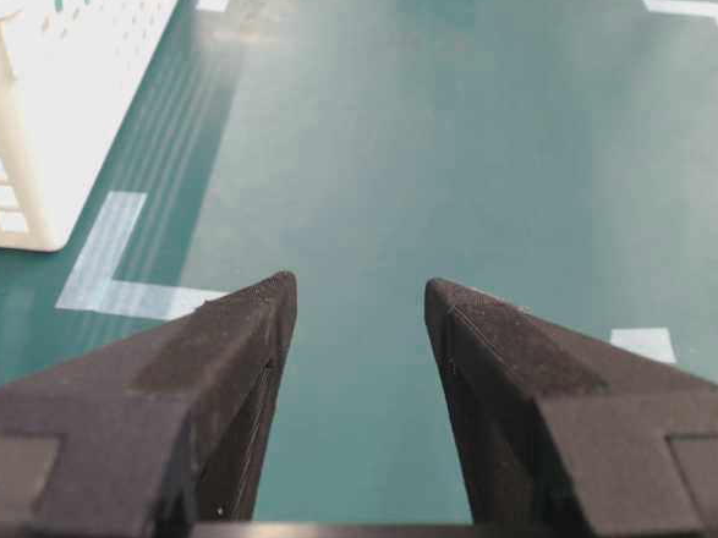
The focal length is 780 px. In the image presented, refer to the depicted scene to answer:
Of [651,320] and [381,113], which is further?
[381,113]

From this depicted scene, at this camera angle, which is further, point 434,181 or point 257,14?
point 257,14

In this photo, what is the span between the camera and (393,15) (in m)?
0.495

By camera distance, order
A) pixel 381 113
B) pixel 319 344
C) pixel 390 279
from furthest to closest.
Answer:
pixel 381 113, pixel 390 279, pixel 319 344

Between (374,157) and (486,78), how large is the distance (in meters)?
0.101

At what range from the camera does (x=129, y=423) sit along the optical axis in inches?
2.90

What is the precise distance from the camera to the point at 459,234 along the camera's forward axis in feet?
1.196

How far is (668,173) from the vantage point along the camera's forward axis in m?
0.406

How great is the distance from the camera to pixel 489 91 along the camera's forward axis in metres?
0.445

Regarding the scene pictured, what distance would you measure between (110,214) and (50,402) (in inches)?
11.68

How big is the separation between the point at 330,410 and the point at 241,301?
178 mm

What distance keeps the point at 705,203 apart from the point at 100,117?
0.977 ft

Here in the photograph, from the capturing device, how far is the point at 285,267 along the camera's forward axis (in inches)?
13.51

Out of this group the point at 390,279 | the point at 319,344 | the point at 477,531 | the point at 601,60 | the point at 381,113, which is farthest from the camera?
the point at 601,60

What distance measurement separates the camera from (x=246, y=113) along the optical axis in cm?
41.7

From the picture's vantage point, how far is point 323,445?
285mm

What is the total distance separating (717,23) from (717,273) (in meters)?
0.239

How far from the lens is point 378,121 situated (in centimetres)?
41.9

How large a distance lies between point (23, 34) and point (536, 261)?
0.230m

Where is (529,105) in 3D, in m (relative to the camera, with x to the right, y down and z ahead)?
(0.096, -0.092, 0.438)

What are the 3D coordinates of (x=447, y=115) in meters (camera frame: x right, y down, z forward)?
(0.048, -0.084, 0.427)

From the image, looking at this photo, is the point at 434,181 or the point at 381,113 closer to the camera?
the point at 434,181

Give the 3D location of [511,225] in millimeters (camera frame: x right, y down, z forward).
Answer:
(73, -21, 371)
